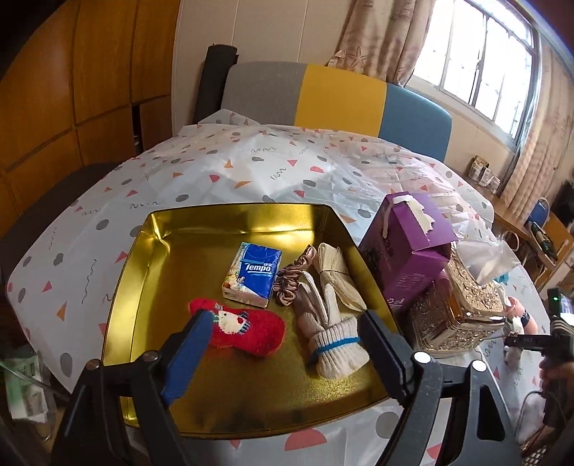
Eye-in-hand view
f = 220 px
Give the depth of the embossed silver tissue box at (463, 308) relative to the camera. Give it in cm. 16.6
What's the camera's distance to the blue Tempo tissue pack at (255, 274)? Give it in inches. 9.7
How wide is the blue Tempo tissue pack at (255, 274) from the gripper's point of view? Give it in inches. 2.1
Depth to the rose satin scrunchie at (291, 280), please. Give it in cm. 24.3
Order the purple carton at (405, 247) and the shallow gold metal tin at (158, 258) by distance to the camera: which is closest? purple carton
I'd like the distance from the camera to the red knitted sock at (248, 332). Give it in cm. 19.7
